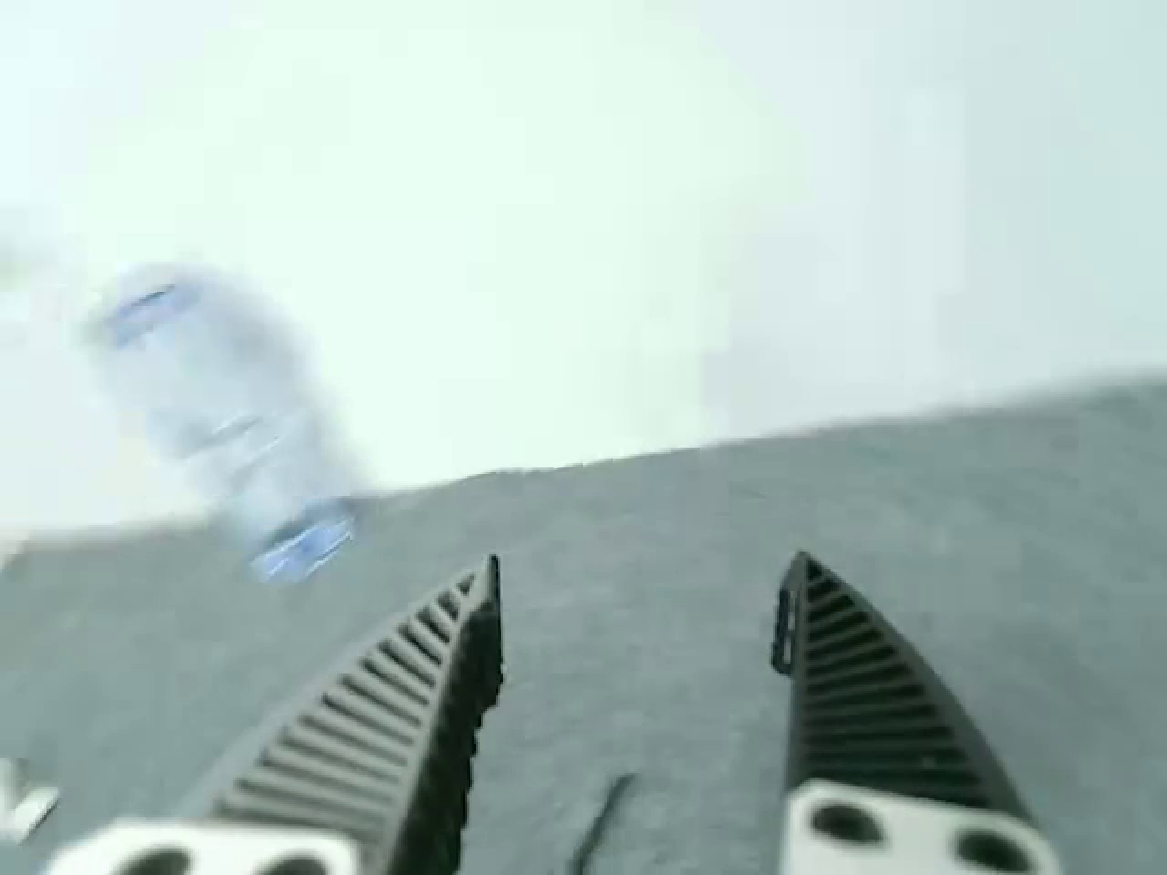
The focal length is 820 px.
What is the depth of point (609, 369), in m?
0.542
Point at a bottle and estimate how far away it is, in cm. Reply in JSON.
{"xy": [219, 411], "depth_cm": 50.6}
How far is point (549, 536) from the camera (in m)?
0.547
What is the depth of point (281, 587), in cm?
55.1
